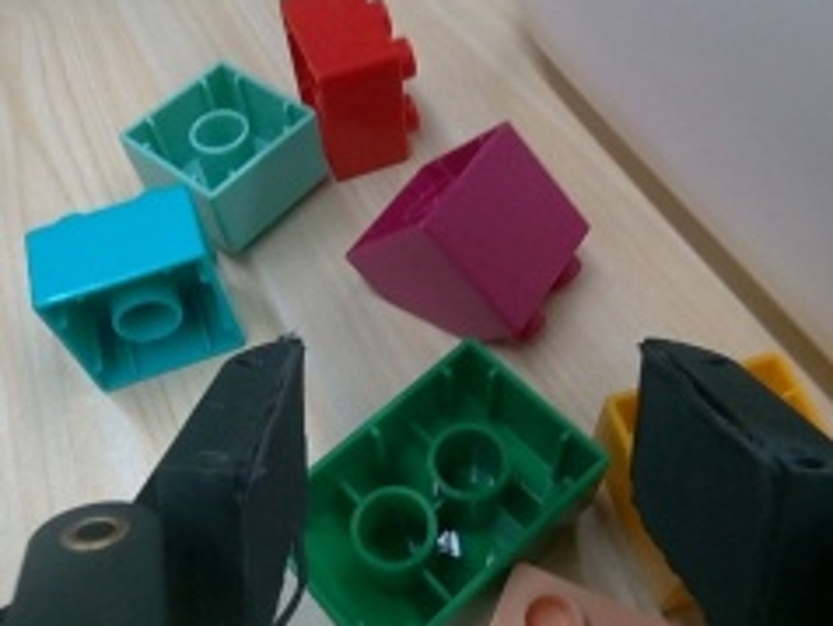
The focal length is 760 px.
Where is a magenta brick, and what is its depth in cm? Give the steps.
Position in the image: (463, 250)
Opposite edges: (416, 313), (549, 179)
Apparent size = sqrt((549 - 416)^2 + (313 - 179)^2) = 189 px
Actual size: about 3.8 cm
Distance = focal length * actual size / apparent size = 760 * 3.8 / 189 = 15.3 cm
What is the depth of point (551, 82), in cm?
20.0
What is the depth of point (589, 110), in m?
0.193
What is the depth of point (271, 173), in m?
0.164
